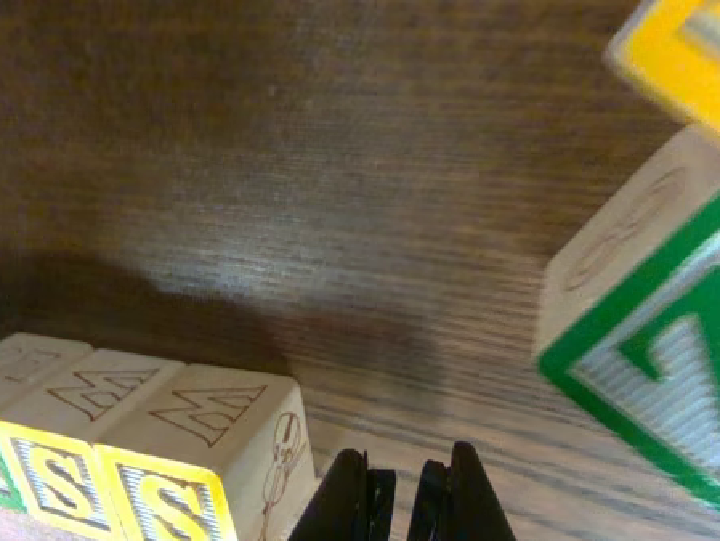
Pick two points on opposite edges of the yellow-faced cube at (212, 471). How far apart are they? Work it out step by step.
True span ≈ 4.5 cm
Endpoints: (103, 471), (313, 471)
Span in pixels = 313 - 103 = 210 px
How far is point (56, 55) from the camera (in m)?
0.104
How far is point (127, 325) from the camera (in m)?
0.130
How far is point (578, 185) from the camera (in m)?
0.080
